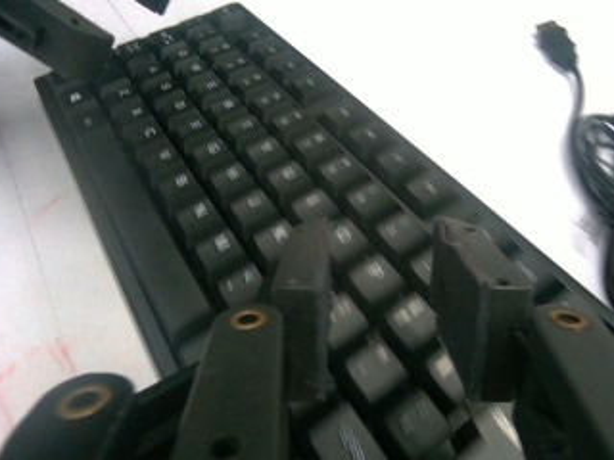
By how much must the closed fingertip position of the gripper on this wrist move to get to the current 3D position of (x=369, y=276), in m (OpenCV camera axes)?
(0.002, 0.009, 0.028)

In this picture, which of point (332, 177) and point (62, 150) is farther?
point (62, 150)

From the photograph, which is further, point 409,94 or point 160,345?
point 409,94

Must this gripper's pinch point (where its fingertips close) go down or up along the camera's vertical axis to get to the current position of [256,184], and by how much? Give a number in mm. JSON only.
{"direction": "up", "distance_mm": 24}

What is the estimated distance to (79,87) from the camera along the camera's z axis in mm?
224

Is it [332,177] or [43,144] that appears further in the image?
[43,144]

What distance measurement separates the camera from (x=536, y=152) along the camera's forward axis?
0.642 ft

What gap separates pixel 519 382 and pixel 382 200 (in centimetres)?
9.4

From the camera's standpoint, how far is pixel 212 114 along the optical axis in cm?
20.0

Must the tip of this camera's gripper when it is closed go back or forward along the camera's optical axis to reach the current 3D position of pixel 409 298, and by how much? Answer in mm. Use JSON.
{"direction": "forward", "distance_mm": 21}

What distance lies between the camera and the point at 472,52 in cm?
24.9

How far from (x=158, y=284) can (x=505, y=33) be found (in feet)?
0.845

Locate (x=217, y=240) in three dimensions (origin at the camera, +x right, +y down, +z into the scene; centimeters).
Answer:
(-3.2, 0.4, 15.6)

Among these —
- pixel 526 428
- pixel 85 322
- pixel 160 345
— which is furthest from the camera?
pixel 85 322

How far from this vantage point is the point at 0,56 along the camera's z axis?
28.2 centimetres

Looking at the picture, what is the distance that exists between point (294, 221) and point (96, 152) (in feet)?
0.327

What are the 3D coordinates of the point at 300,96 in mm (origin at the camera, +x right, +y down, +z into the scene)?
(-3, -64, 202)

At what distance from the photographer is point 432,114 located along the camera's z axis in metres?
0.218

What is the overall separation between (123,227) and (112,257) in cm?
1.2

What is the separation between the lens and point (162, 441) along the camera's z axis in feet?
0.206

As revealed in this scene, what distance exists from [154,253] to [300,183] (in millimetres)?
60

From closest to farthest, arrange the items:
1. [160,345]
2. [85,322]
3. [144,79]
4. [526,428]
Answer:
[526,428], [160,345], [85,322], [144,79]

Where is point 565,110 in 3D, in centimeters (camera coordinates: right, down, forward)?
(14.0, -6.5, 21.3)

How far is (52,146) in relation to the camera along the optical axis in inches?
8.91

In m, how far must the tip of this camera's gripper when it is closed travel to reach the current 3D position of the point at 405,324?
0.030

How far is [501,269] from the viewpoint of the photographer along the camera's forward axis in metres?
0.073

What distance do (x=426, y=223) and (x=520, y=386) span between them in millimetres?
86
